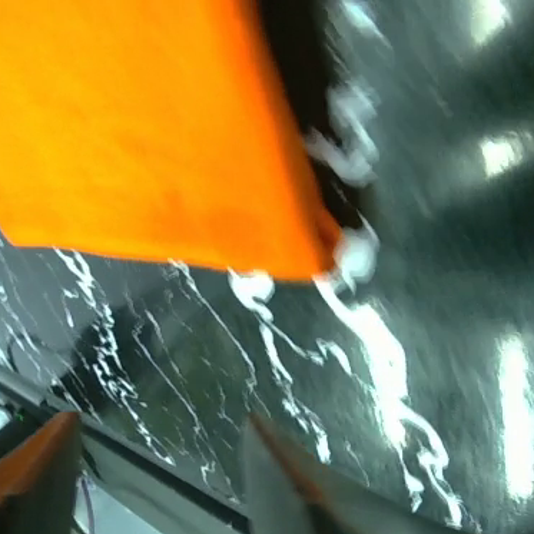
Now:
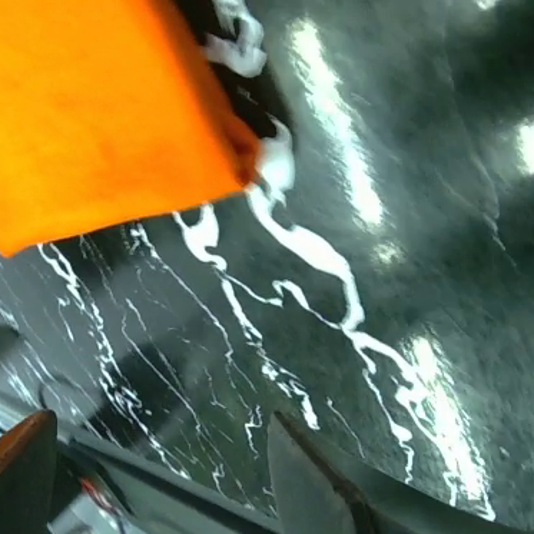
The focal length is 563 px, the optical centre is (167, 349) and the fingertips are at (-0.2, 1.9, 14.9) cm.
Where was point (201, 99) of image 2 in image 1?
[299, 195]
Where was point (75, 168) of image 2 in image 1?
[130, 206]
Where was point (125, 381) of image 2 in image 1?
[123, 374]
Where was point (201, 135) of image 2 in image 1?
[290, 223]
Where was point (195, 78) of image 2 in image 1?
[294, 171]
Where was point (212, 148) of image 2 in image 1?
[300, 237]
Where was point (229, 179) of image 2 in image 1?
[311, 267]
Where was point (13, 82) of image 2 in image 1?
[76, 112]
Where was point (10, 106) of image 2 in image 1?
[66, 129]
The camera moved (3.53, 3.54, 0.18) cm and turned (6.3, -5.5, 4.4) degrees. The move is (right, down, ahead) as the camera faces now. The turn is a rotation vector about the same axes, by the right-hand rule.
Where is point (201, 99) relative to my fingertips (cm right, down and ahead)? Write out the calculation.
Match in image 1: (299, 195)
Lens distortion: small
Corrected for the turn = (299, 195) rotated by (-6.3, 5.5, -4.4) degrees = (343, 245)
Disparity in y = 245 - 99 = 146 px
Pixels from centre = 245 - 349 = -104 px
Depth = (focal length * move down - pixels from centre * move ahead) / disparity = (563 * 3.54 - (-104) * 0.18) / 146 = (1993.02 - (-18.72)) / 146 = 2011.74 / 146 = 13.8 cm
Right of the camera = (x - centre x) * depth / focal length = (201 - 167) * 13.8 / 563 = 0.8 cm
Down from the camera = (y - centre y) * depth / focal length = (99 - 349) * 13.8 / 563 = -6.1 cm
From the fingertips = (right, down, depth) - fingertips = (0.8, -6.1, 13.8) - (-0.2, 1.9, 14.9) = (1.0, -8.0, -1.1) cm
Between the fingers? no
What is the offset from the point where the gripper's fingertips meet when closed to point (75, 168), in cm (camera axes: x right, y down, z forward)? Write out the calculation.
Match in image 1: (130, 206)
Lens distortion: small
Corrected for the turn = (130, 206) rotated by (-6.3, 5.5, -4.4) degrees = (176, 272)
Disparity in y = 272 - 168 = 104 px
Pixels from centre = 272 - 349 = -77 px
Depth = (focal length * move down - pixels from centre * move ahead) / disparity = (563 * 3.54 - (-77) * 0.18) / 104 = (1993.02 - (-13.86)) / 104 = 2006.88 / 104 = 19.3 cm
Right of the camera = (x - centre x) * depth / focal length = (75 - 167) * 19.3 / 563 = -3.2 cm
Down from the camera = (y - centre y) * depth / focal length = (168 - 349) * 19.3 / 563 = -6.2 cm
From the fingertips = (right, down, depth) - fingertips = (-3.2, -6.2, 19.3) - (-0.2, 1.9, 14.9) = (-3.0, -8.1, 4.4) cm
Between the fingers? no
